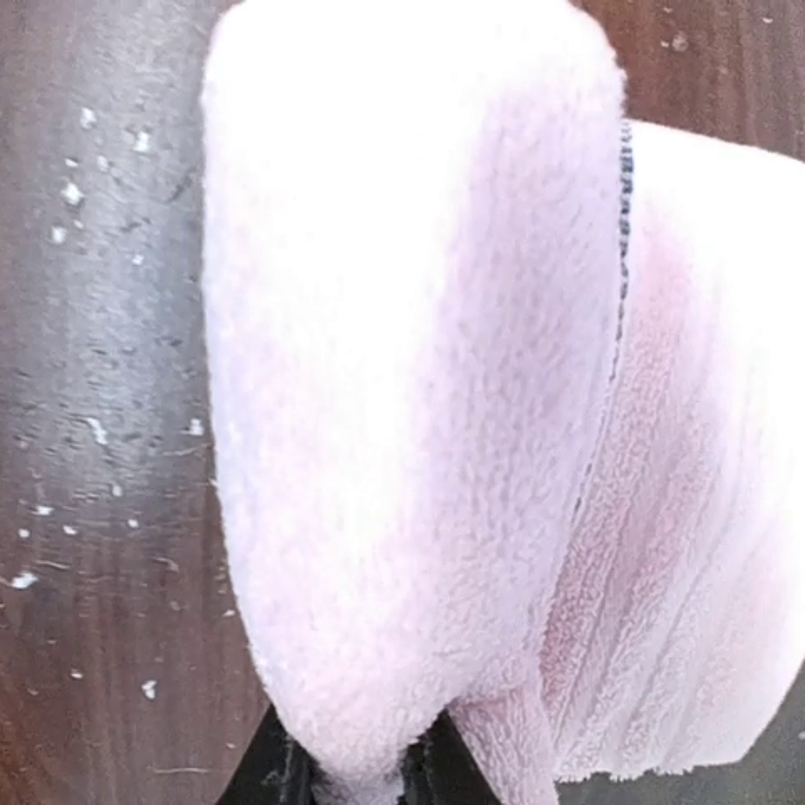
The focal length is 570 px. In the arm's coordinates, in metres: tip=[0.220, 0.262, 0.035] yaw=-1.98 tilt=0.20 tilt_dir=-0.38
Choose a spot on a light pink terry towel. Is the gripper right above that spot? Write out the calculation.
Light pink terry towel: at (654, 428)
Where the gripper would land: (357, 626)
Gap right in the picture ≈ 0.061 m
Gap up in the picture ≈ 0.045 m
Picture right, in the arm's axes = (cos(yaw), sin(yaw)) = (cos(-1.98), sin(-1.98)) = (-0.398, -0.917)
Picture up, in the arm's axes = (-sin(yaw), cos(yaw)) = (0.917, -0.398)
Move = gap right × picture right + gap up × picture up = 0.061 × (-0.398, -0.917) + 0.045 × (0.917, -0.398) = (0.017, -0.074) m
New position = tip + move = (0.220, 0.262) + (0.017, -0.074) = (0.237, 0.188) m
Length of the move = √(0.017² + (-0.074)²) = 0.076 m
Lined up (within 0.02 m)? 0.076 ≥ 0.02, so no
